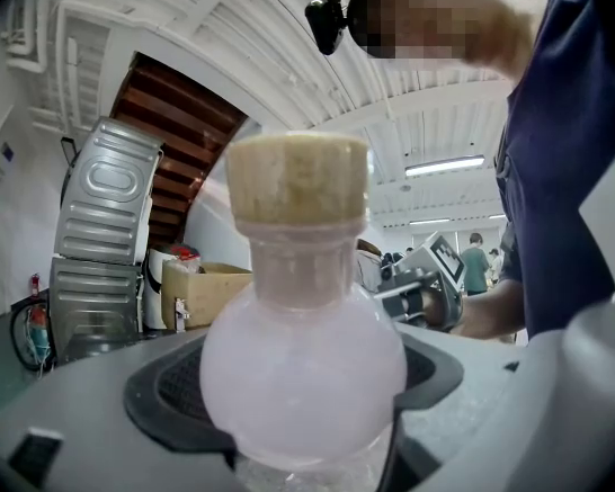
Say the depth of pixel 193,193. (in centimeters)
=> Approx. 198.5 cm
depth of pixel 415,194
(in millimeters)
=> Approx. 3798 mm
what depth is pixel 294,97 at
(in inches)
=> Approx. 57.6 in
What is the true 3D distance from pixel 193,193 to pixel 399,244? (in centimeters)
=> Approx. 546.4 cm
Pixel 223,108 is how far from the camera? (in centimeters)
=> Approx. 136.1 cm
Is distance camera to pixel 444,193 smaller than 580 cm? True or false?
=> True
